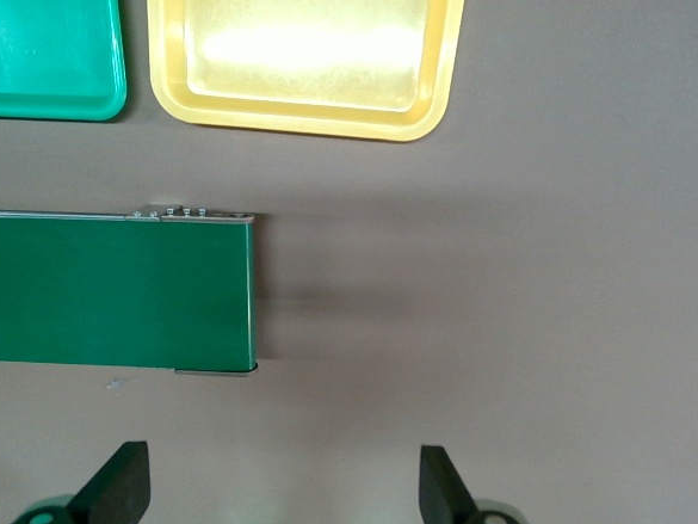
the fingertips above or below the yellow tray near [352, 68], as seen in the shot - Below
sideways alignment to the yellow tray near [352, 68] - Right by 4.4 cm
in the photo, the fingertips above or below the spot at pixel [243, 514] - Above
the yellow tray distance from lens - 42.4 cm
